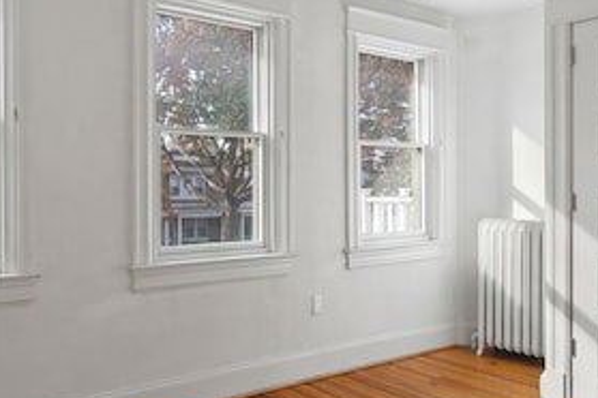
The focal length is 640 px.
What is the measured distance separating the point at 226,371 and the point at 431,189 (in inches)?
88.9

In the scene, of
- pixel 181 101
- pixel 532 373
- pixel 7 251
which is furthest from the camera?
pixel 532 373

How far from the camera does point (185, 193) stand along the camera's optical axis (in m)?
3.64

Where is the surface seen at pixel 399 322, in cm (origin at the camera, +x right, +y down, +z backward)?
(72, 90, -479)

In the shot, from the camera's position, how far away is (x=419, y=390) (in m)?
4.05

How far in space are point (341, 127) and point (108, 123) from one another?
5.67ft

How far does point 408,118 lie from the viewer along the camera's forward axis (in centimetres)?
502

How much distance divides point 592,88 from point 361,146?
1.52m

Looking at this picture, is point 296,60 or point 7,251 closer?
point 7,251

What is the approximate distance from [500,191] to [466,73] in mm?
974

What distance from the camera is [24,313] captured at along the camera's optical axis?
2928 mm

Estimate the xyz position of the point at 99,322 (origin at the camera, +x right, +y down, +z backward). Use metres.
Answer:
(-1.04, 0.63, -3.19)

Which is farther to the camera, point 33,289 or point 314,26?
point 314,26

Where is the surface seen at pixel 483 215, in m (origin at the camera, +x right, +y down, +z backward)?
(1.43, 0.13, -5.22)

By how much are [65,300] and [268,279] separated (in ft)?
4.34

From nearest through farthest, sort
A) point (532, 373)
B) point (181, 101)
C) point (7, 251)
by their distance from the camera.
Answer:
point (7, 251) < point (181, 101) < point (532, 373)

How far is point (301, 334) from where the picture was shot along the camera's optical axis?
4.15 metres

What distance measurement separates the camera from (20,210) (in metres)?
2.88

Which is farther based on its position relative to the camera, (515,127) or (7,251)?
(515,127)

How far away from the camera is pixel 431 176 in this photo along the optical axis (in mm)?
5074

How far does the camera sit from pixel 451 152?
5.11m

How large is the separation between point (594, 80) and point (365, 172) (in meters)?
1.63

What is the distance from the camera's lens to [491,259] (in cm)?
489
